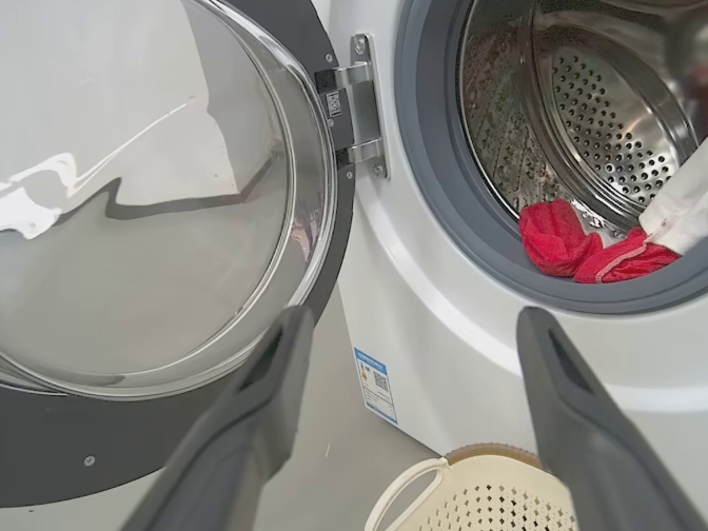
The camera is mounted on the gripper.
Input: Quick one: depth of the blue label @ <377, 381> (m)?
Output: 0.717 meters
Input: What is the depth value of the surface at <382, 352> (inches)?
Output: 26.6 inches
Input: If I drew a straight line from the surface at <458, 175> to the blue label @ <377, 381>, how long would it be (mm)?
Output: 325 millimeters
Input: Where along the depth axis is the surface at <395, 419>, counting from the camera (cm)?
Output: 72.8 centimeters
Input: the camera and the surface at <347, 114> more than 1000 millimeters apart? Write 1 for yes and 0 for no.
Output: 0
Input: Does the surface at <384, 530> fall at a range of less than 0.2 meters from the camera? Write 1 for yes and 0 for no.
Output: 0
